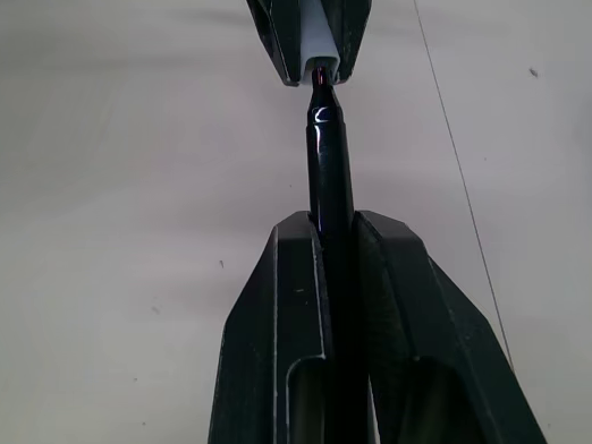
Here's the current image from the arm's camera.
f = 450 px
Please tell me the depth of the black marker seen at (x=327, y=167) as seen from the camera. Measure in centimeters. 9.7 centimeters
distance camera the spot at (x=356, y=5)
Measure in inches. 4.3 inches
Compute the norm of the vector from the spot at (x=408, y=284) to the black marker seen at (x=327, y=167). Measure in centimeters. 3.7 centimeters
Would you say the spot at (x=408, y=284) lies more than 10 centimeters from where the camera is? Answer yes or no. no
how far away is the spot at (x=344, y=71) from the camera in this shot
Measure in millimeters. 115 millimeters
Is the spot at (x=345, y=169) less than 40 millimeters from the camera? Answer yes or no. no
